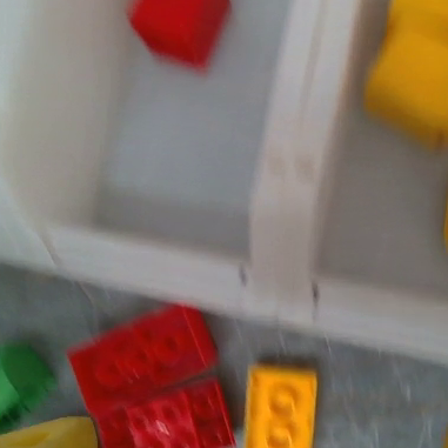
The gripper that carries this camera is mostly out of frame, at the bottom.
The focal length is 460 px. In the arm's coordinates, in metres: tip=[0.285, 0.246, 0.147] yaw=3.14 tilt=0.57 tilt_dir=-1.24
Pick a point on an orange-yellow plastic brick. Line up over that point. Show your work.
Orange-yellow plastic brick: pixel (281, 395)
Where the gripper would land: (326, 361)
Error right in the picture ≈ -0.020 m
Error up in the picture ≈ -0.015 m
Picture right, in the arm's axes = (cos(yaw), sin(yaw)) = (cos(3.14), sin(3.14)) = (-1.000, 0.002)
Picture up, in the arm's axes = (-sin(yaw), cos(yaw)) = (-0.002, -1.000)
Move = error right * picture right + error up * picture up = -0.020 * (-1.000, 0.002) + (-0.015) * (-0.002, -1.000) = (0.020, 0.015) m
Target = tip + move = (0.285, 0.246) + (0.020, 0.015) = (0.305, 0.261) m
Length of the move = sqrt(0.020^2 + 0.015^2) = 0.025 m
Lined up before the move (within 0.02 m)? 0.025 >= 0.02, so no
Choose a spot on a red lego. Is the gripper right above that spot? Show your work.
Red lego: pixel (151, 354)
Where the gripper would land: (326, 361)
Error right in the picture ≈ -0.079 m
Error up in the picture ≈ 0.004 m
Picture right, in the arm's axes = (cos(yaw), sin(yaw)) = (cos(3.14), sin(3.14)) = (-1.000, 0.002)
Picture up, in the arm's axes = (-sin(yaw), cos(yaw)) = (-0.002, -1.000)
Move = error right * picture right + error up * picture up = -0.079 * (-1.000, 0.002) + 0.004 * (-0.002, -1.000) = (0.079, -0.004) m
Target = tip + move = (0.285, 0.246) + (0.079, -0.004) = (0.364, 0.242) m
Length of the move = sqrt(0.079^2 + (-0.004)^2) = 0.079 m
Lined up (within 0.02 m)? 0.079 >= 0.02, so no
